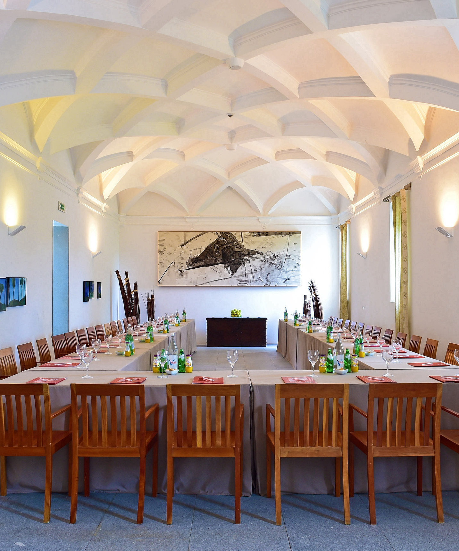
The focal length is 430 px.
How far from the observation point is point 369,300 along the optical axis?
10.6 metres

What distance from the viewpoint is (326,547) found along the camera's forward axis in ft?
8.78

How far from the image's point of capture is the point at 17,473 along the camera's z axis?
3.43 m

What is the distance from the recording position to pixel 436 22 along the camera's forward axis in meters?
4.34

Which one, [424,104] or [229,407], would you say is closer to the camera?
[229,407]

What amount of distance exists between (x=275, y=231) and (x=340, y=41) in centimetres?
860

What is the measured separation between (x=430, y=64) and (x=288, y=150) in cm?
507

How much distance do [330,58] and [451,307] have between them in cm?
406

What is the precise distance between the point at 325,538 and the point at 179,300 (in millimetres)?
10933

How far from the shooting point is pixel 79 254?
962 centimetres

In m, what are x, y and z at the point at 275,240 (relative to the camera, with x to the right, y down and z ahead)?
(1.44, -1.10, 13.51)

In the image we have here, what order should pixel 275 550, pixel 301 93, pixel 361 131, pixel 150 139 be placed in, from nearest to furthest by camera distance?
pixel 275 550 < pixel 301 93 < pixel 361 131 < pixel 150 139

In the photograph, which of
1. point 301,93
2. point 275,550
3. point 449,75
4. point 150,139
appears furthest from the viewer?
point 150,139

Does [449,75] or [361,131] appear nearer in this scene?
[449,75]

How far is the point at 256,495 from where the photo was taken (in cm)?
340

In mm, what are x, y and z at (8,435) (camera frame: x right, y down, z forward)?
(-1599, 1159, 3096)

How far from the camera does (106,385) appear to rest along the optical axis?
292 centimetres

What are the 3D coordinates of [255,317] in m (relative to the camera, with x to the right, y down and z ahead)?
(0.81, 1.31, 13.40)

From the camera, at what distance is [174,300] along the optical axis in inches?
530

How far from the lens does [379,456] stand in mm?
3098

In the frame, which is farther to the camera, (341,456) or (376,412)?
(376,412)

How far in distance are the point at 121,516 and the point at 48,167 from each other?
6580 millimetres

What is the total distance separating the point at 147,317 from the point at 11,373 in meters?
8.24
